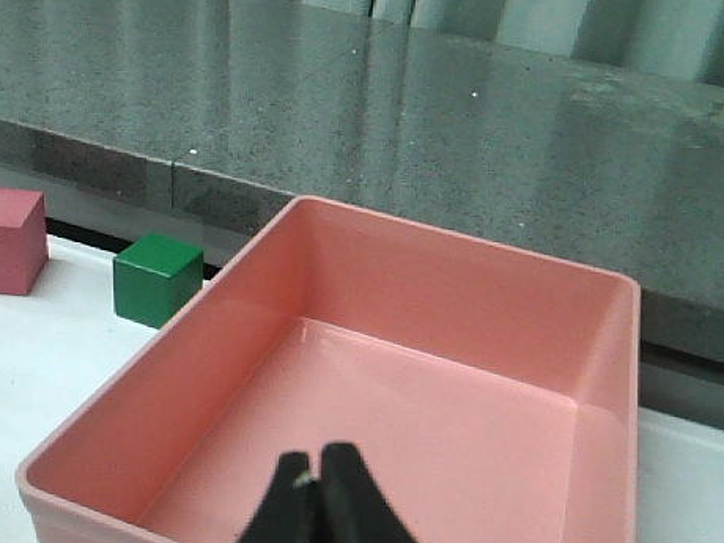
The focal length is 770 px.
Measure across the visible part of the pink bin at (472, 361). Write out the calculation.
Physical size ≈ 25.6 cm
Edge pixels: (72, 418), (634, 455)
Size in pixels = √((634 - 72)² + (455 - 418)²) = 563 px
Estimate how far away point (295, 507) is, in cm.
9.2
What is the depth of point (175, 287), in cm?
55.6
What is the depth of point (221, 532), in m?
0.412
